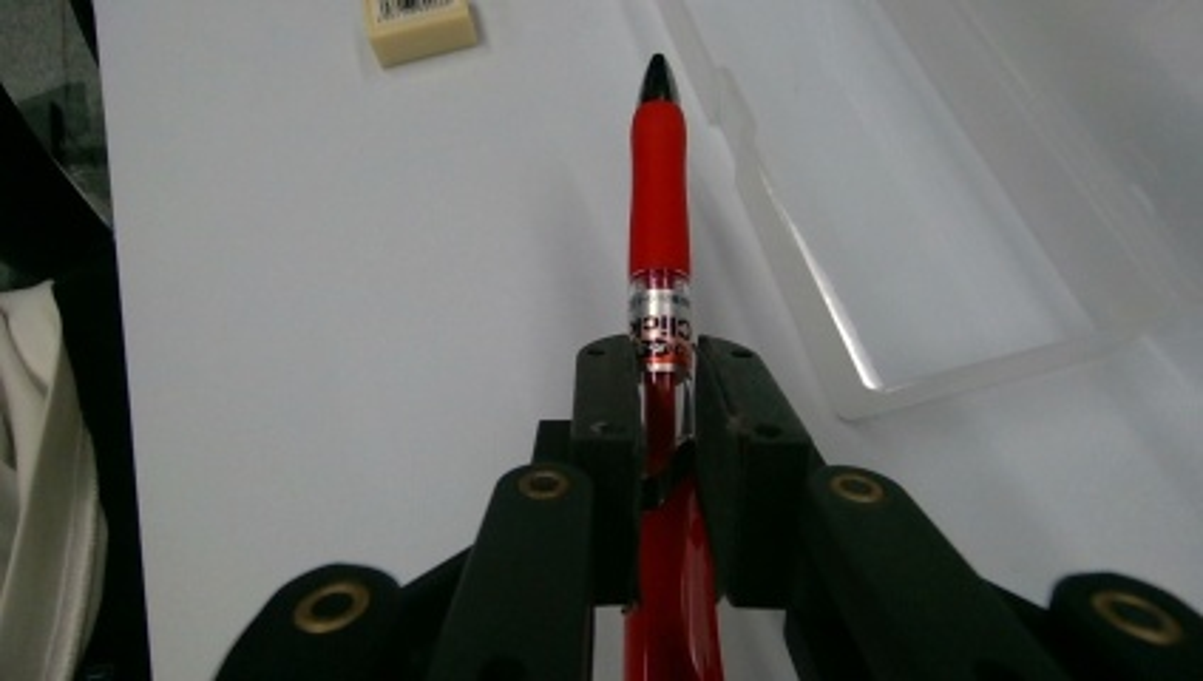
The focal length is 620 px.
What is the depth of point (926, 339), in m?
0.148
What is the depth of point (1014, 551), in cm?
12.7
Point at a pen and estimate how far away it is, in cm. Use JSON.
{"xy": [671, 654], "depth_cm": 7.9}
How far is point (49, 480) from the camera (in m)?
0.226
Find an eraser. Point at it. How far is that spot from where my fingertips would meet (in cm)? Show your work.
Where the fingertips would meet: pixel (649, 376), depth: about 11.2 cm
Eraser: pixel (418, 29), depth: about 18.9 cm
Forward = object depth - fingertip depth = 18.9 - 11.2 = 7.7 cm
Right of the fingertips: about -6.5 cm
Down from the fingertips: about -10.2 cm
Straight-line distance = sqrt(forward^2 + right^2 + down^2) = sqrt(7.7^2 + (-6.5)^2 + (-10.2)^2) = 14.3 cm
